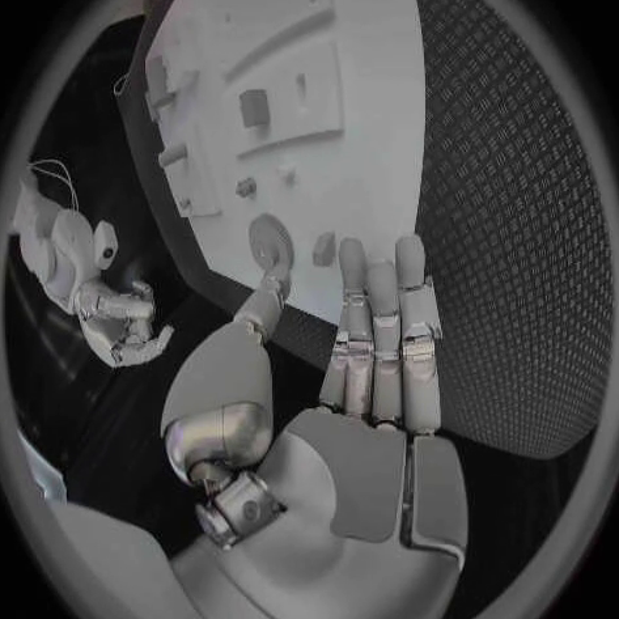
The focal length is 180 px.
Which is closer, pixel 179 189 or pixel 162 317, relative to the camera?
pixel 179 189

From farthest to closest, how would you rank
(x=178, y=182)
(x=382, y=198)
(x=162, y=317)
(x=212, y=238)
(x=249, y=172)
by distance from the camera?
(x=162, y=317), (x=212, y=238), (x=178, y=182), (x=249, y=172), (x=382, y=198)

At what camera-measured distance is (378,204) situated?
11.2cm

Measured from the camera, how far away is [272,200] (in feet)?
0.52

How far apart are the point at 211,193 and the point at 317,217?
152 millimetres

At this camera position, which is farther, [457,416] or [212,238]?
[212,238]

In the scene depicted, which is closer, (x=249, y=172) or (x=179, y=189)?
(x=249, y=172)

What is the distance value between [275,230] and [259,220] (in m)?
0.02

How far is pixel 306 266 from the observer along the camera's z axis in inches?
7.31

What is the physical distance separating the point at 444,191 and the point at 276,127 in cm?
12.4

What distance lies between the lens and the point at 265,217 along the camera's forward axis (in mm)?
169

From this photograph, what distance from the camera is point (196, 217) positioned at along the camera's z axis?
26.2cm

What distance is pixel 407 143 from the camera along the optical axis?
3.10 inches

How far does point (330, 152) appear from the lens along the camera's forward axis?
0.11 m

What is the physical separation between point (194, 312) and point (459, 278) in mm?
1255

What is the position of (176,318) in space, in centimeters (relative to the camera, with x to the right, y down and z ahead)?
(-95.0, 5.3, 104.7)

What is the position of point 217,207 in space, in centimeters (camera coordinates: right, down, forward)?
(-12.3, -11.0, 20.4)

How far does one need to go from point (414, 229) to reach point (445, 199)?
2.9 cm

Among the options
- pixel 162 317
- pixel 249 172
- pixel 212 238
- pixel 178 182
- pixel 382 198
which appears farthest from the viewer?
pixel 162 317

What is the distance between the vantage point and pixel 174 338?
905 millimetres

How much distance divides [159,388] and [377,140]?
3.666ft

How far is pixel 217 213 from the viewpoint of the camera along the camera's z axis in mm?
217

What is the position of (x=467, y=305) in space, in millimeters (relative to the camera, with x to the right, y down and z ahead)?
(130, -2, 110)
